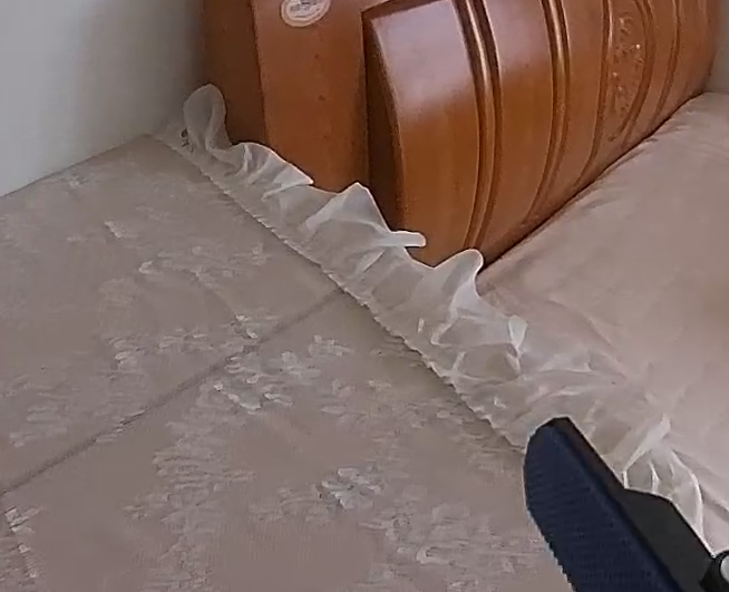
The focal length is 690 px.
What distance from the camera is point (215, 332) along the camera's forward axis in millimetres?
485

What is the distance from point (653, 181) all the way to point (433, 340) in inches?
37.88

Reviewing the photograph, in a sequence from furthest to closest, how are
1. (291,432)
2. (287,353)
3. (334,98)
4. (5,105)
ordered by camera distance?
1. (334,98)
2. (5,105)
3. (287,353)
4. (291,432)

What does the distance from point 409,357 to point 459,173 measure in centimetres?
38.7

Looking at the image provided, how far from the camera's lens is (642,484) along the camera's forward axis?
0.425 meters

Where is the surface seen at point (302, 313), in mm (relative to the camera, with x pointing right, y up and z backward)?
(-46, -13, -509)

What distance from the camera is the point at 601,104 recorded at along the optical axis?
3.494 ft

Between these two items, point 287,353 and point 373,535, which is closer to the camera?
point 373,535

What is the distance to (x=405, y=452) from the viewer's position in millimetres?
435

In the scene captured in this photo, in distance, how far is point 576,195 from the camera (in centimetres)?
118.9

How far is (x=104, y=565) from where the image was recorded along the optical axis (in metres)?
0.351

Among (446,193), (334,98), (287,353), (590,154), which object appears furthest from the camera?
(590,154)

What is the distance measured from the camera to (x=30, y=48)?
517 mm

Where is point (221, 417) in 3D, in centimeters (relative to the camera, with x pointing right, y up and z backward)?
(-9.1, -8.0, -43.5)

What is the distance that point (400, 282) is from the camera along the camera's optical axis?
52.9 centimetres

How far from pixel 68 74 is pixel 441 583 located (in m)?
0.518

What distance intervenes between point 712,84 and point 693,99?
177mm

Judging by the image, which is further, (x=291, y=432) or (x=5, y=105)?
(x=5, y=105)

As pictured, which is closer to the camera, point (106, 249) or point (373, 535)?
point (373, 535)

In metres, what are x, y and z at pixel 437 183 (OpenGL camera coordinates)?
(0.087, 0.130, -0.793)

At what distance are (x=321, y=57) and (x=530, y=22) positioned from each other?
36.4 cm

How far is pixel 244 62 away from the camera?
592mm

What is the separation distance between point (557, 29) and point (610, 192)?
16.07 inches
